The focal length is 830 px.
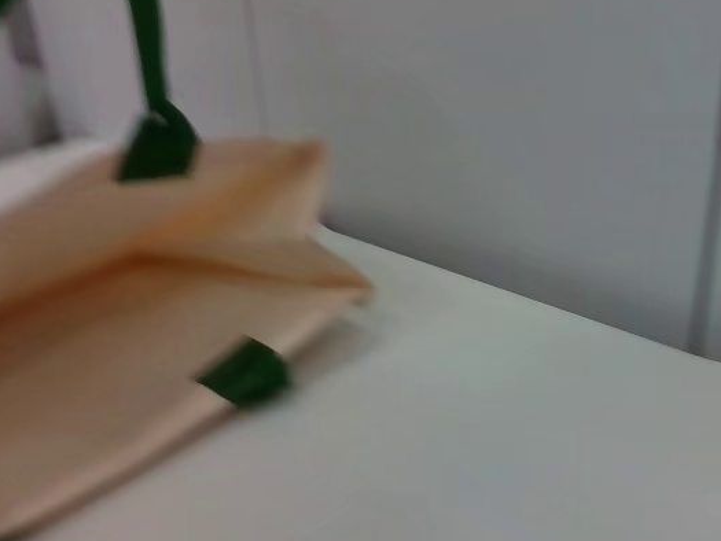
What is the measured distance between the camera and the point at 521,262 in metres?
0.545

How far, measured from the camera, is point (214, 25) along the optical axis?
714 millimetres

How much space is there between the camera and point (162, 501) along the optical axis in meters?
0.392

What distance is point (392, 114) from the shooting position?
589 millimetres

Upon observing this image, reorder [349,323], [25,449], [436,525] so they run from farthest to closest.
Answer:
1. [349,323]
2. [25,449]
3. [436,525]

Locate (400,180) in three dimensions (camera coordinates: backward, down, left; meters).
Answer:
(-0.606, -0.066, -0.029)

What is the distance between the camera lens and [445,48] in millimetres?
527

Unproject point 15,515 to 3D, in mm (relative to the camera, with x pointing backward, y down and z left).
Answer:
(-389, 112, 158)

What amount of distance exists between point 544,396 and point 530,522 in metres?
0.092

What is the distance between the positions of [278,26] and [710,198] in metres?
0.363

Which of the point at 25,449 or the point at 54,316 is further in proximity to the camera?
the point at 54,316

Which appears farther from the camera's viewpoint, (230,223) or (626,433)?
(230,223)

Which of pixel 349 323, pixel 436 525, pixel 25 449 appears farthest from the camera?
pixel 349 323

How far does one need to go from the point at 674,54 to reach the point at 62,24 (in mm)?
698

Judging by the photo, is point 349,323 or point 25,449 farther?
point 349,323

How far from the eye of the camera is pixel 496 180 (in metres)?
0.536

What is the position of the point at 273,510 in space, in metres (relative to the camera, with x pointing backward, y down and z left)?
(-0.380, 0.109, 0.039)

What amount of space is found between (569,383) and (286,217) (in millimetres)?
205

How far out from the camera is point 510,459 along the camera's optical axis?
0.392 meters

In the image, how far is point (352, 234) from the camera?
667 mm

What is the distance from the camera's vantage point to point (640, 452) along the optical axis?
15.28 inches

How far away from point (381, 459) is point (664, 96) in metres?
0.232

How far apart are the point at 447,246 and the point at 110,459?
0.277 metres
